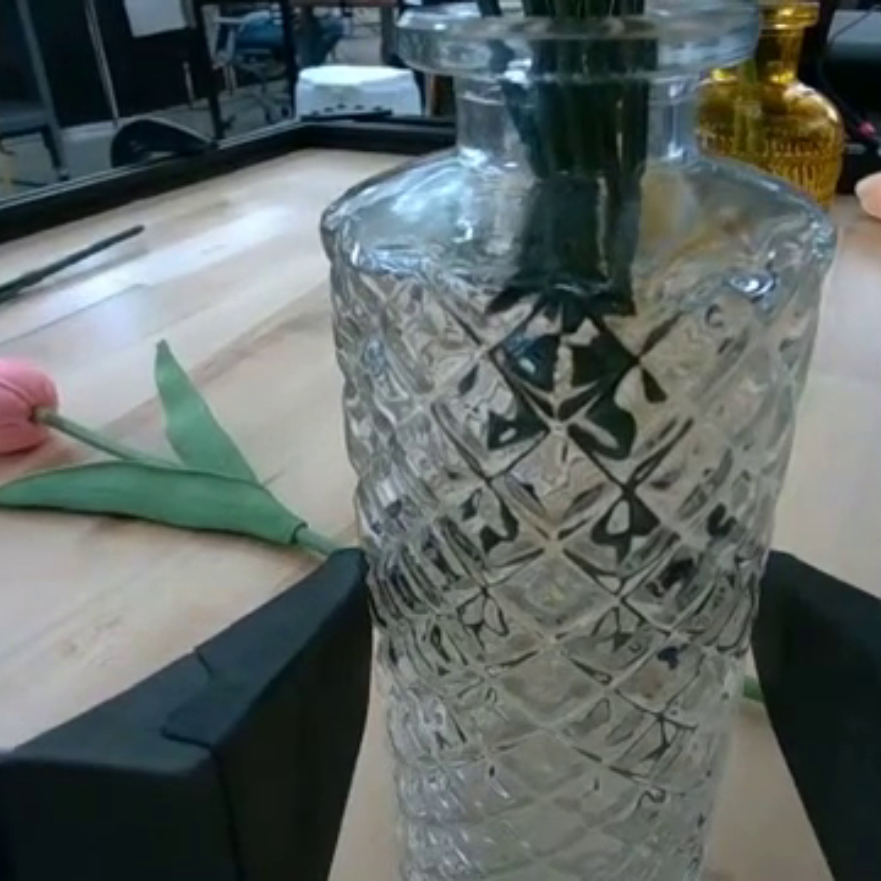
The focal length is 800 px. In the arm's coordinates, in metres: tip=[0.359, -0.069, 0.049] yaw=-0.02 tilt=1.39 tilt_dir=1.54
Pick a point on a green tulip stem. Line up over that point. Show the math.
Green tulip stem: pixel (47, 417)
Spot straight below the gripper: (533, 862)
Gap right in the picture ~ -0.156 m
Gap up in the picture ~ 0.145 m
Picture right, in the arm's axes = (cos(yaw), sin(yaw)) = (cos(-0.02), sin(-0.02)) = (1.000, -0.020)
Picture up, in the arm's axes = (-sin(yaw), cos(yaw)) = (0.020, 1.000)
Move = gap right * picture right + gap up * picture up = -0.156 * (1.000, -0.020) + 0.145 * (0.020, 1.000) = (-0.153, 0.148) m
New position = tip + move = (0.359, -0.069) + (-0.153, 0.148) = (0.206, 0.079) m
Length of the move = sqrt((-0.153)**2 + 0.148**2) = 0.213 m
Lined up before the move (within 0.02 m)? 0.213 >= 0.02, so no
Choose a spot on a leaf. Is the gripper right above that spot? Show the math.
Leaf: pixel (194, 500)
Spot straight below the gripper: (533, 862)
Gap right in the picture ~ -0.093 m
Gap up in the picture ~ 0.103 m
Picture right, in the arm's axes = (cos(yaw), sin(yaw)) = (cos(-0.02), sin(-0.02)) = (1.000, -0.020)
Picture up, in the arm's axes = (-sin(yaw), cos(yaw)) = (0.020, 1.000)
Move = gap right * picture right + gap up * picture up = -0.093 * (1.000, -0.020) + 0.103 * (0.020, 1.000) = (-0.091, 0.105) m
New position = tip + move = (0.359, -0.069) + (-0.091, 0.105) = (0.268, 0.036) m
Length of the move = sqrt((-0.091)**2 + 0.105**2) = 0.139 m
Lined up (within 0.02 m)? 0.139 >= 0.02, so no
